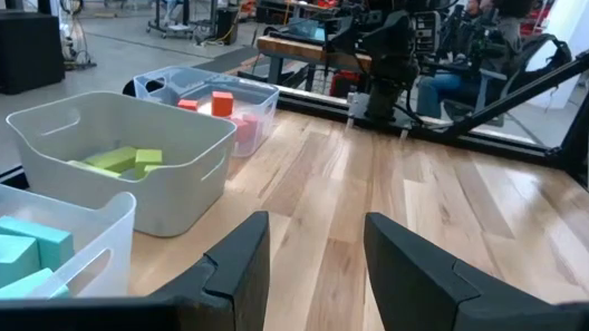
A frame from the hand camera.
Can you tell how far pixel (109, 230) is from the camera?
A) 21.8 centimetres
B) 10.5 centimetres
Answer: A) 21.8 centimetres
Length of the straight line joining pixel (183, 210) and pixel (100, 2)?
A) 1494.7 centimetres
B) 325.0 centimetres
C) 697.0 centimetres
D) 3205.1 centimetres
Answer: C) 697.0 centimetres
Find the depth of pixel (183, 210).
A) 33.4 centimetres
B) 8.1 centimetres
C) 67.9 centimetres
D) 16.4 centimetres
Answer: A) 33.4 centimetres
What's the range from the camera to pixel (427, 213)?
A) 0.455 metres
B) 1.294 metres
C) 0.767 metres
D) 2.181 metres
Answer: A) 0.455 metres
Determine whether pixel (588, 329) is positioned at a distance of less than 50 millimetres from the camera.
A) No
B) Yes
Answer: B) Yes
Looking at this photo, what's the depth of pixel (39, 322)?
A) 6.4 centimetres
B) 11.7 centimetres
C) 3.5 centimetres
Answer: C) 3.5 centimetres
